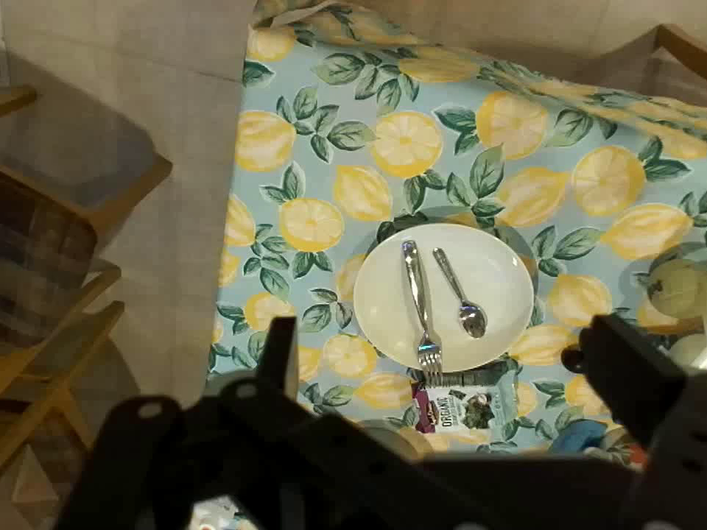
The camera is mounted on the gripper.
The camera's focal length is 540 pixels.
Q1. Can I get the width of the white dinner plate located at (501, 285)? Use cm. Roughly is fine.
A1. 22

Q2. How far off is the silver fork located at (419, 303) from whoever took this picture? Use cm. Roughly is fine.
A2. 69

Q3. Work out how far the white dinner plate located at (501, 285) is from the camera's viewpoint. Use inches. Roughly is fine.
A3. 26

